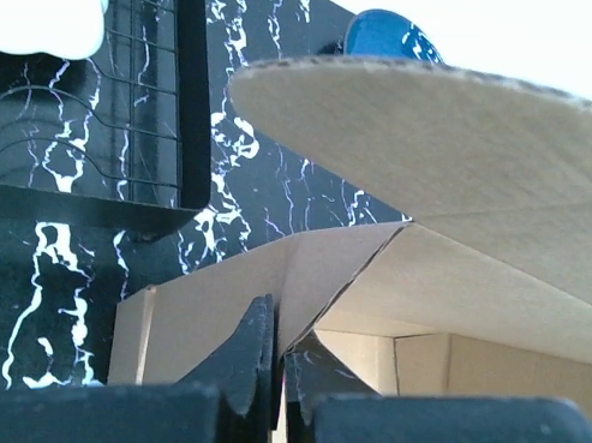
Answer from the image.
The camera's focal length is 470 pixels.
Query: Tell me whether the point at <291, 35> is closer to the camera than the point at <159, 120>.
Result: no
Query: What's the distance to the point at <214, 178> from the camera position? Tell me briefly.
Result: Around 367 mm.
Query: At what distance from the camera does the point at <35, 97> appear? Tell me briefly.
Result: Close to 306 mm.
